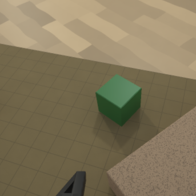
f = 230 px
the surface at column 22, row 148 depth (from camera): 248 millimetres
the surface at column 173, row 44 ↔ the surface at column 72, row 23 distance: 174 millimetres
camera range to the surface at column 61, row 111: 275 millimetres
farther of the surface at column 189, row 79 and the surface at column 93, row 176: The surface at column 189, row 79
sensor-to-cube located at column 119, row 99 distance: 231 millimetres
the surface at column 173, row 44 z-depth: 331 millimetres
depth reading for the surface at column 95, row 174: 220 millimetres
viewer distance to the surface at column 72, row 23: 392 millimetres
